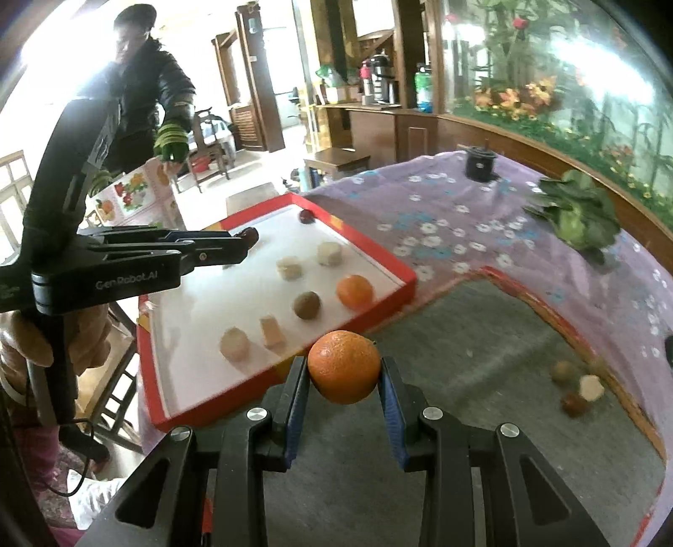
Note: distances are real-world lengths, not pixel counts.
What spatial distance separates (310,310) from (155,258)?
0.147 metres

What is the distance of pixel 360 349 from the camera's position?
10.8cm

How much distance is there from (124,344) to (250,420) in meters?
0.833

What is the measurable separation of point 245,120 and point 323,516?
4.397 metres

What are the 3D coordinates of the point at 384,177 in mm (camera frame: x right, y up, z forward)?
(84, 226, 438)

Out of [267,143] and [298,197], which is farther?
[267,143]

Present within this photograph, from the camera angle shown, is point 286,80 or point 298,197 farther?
point 286,80

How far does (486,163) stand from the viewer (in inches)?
15.48

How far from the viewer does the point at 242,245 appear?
0.173 meters

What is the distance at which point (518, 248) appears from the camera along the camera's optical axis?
0.283 meters

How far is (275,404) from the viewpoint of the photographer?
0.084 meters

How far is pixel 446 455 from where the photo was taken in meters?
0.056

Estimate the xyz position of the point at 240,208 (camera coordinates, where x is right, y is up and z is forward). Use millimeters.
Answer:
(-433, 397, 1033)

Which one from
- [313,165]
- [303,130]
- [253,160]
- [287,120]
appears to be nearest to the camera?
[313,165]

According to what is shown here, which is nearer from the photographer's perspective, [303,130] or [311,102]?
[311,102]

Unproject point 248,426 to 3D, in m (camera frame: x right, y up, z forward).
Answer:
(-0.028, -0.039, 0.070)

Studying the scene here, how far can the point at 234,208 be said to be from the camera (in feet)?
3.410

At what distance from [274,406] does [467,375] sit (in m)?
0.163

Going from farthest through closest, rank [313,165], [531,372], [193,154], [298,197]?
[193,154], [313,165], [298,197], [531,372]

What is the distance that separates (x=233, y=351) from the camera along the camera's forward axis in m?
0.203

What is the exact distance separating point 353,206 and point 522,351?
309 mm

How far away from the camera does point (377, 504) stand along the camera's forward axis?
131mm

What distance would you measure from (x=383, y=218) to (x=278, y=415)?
32.7 cm
